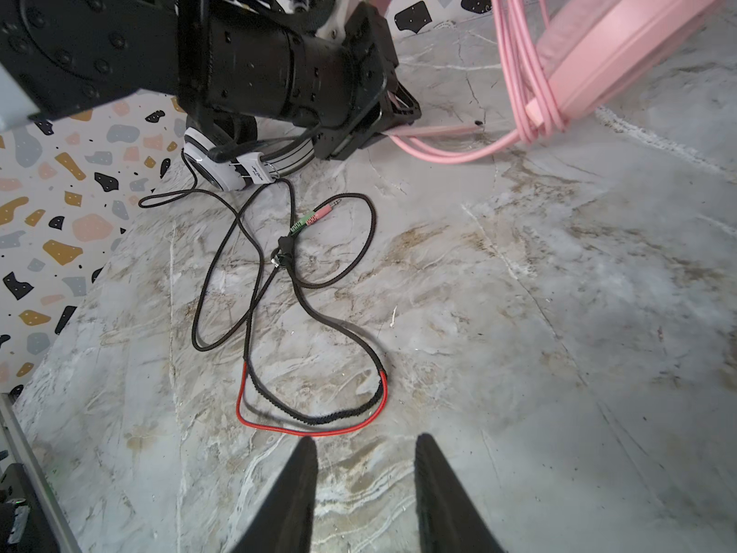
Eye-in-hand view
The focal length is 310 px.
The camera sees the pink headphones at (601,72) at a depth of 15.6 cm.
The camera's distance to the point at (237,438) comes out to 29.2 cm.
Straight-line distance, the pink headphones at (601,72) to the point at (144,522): 48.3 cm.
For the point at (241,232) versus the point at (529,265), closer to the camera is the point at (529,265).
